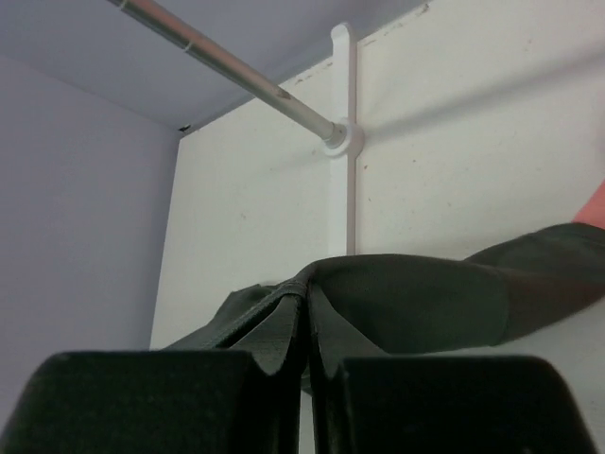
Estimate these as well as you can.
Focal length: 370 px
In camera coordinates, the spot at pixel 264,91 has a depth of 399mm.
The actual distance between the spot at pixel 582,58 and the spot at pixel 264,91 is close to 310mm.
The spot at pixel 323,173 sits 550mm from the camera.
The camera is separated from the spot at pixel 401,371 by 34mm.
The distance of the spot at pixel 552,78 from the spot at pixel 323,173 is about 296mm.
